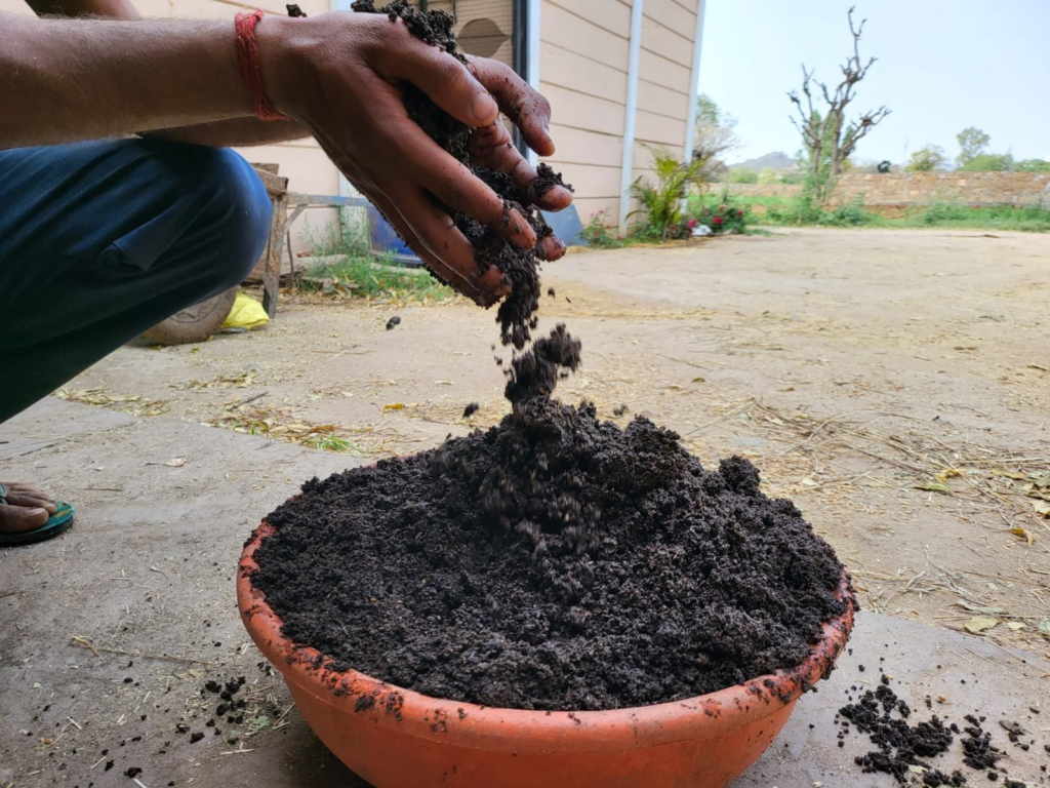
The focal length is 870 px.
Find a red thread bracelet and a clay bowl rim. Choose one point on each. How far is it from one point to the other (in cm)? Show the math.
Red thread bracelet: pixel (253, 66), depth ≈ 50.6 cm
Clay bowl rim: pixel (531, 722), depth ≈ 46.7 cm
Difference across the image ≈ 39.9 cm
Depth difference = 50.6 - 46.7 = 3.9 cm
Distance = sqrt(difference across the image^2 + depth difference^2) = sqrt(39.9^2 + 3.9^2) = 40.1 cm
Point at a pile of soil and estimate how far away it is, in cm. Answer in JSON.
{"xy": [551, 562], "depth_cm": 59.3}
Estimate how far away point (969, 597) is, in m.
0.848
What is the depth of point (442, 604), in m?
0.582
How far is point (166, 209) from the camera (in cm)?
77.0
